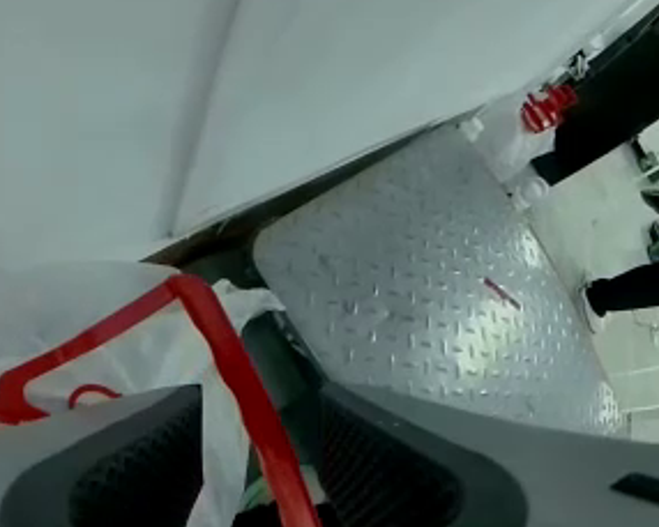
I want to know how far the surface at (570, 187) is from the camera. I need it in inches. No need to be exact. Around 91 inches.
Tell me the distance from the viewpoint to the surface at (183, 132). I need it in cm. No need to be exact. Roughly 25 centimeters.
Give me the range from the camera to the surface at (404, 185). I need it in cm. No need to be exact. Its depth is about 65 centimeters.
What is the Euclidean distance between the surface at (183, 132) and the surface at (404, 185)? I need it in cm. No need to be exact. The distance is about 47 centimeters.
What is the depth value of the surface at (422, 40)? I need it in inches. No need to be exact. About 14 inches from the camera.
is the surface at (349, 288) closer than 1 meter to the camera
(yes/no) Yes
